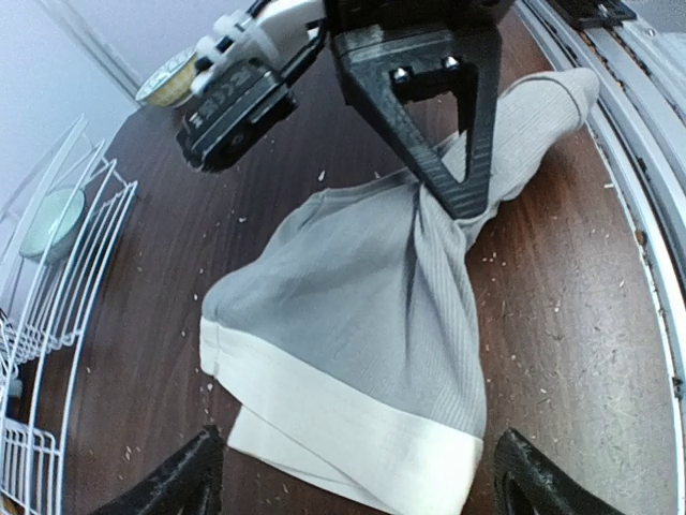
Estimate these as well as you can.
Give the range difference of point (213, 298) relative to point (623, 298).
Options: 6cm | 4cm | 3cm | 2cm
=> 6cm
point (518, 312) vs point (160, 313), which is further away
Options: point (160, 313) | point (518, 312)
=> point (160, 313)
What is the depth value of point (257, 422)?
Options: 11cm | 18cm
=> 18cm
